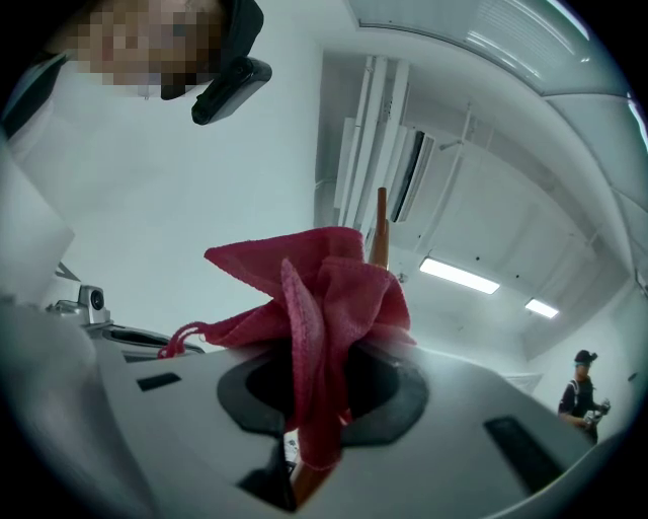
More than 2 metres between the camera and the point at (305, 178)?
no

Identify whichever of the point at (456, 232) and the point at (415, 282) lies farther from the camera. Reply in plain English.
Of the point at (456, 232) and the point at (415, 282), the one with the larger depth is the point at (415, 282).

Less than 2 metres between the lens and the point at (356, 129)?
yes

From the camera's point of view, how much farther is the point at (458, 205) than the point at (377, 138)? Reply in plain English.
The distance from the camera to the point at (458, 205) minus the distance to the point at (377, 138) comes out to 0.47 metres.

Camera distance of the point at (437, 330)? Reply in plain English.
In this image, the depth of the point at (437, 330) is roughly 2.41 metres.

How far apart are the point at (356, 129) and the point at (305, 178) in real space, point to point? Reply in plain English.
Measured point to point, the point at (356, 129) and the point at (305, 178) are 0.60 metres apart.

